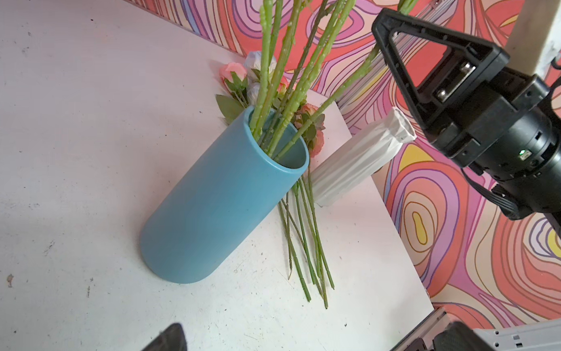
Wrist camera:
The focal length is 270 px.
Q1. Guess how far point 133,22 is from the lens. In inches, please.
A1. 21.2

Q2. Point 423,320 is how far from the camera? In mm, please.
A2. 614

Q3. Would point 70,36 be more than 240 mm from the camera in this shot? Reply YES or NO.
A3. YES

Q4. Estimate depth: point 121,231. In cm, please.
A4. 33.6

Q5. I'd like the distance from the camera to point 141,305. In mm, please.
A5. 306

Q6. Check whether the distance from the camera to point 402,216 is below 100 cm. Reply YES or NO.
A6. YES

